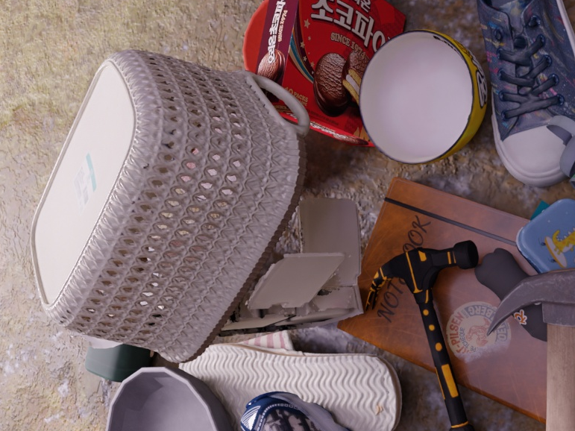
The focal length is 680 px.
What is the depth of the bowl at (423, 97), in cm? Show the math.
Opposite edges: (423, 29), (423, 163)
Actual size ≈ 12.3 cm
Size in the image = 163 − 29 = 134 px
Depth = focal length × actual size ÷ size in the image = 680 × 12.3 ÷ 134 = 62.4 cm
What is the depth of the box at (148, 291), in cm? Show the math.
Opposite edges: (52, 304), (224, 304)
Actual size ≈ 17.9 cm
Size in the image = 224 − 52 = 172 px
Depth = focal length × actual size ÷ size in the image = 680 × 17.9 ÷ 172 = 70.8 cm
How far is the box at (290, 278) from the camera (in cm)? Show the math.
Opposite edges: (235, 311), (363, 311)
Actual size ≈ 11.5 cm
Size in the image = 363 − 235 = 128 px
Depth = focal length × actual size ÷ size in the image = 680 × 11.5 ÷ 128 = 61.1 cm
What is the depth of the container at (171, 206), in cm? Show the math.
Opposite edges: (223, 70), (110, 341)
Actual size ≈ 23.7 cm
Size in the image = √((223 − 110)² + (341 − 70)²) = 294 px
Depth = focal length × actual size ÷ size in the image = 680 × 23.7 ÷ 294 = 54.8 cm
